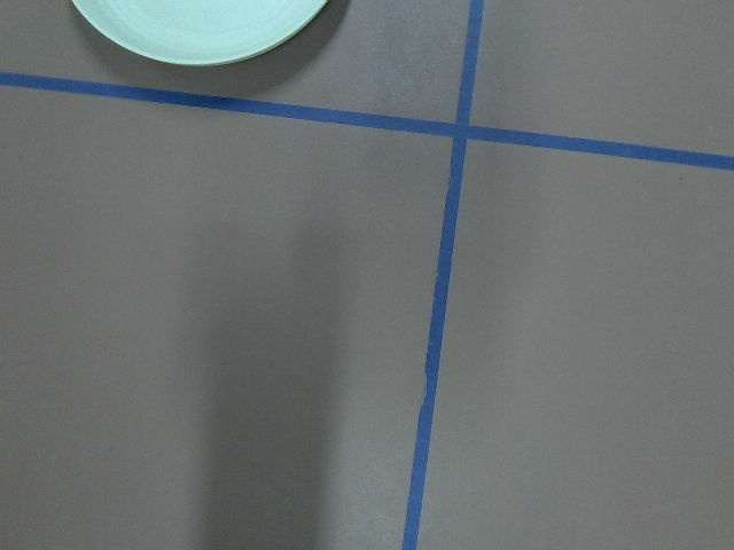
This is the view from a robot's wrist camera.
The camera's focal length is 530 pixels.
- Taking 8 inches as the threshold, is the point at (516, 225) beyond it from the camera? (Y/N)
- Y
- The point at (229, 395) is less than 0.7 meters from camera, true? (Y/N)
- Y
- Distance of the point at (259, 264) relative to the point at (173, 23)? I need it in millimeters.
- 197 millimeters
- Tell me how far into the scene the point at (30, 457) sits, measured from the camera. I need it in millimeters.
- 395 millimeters
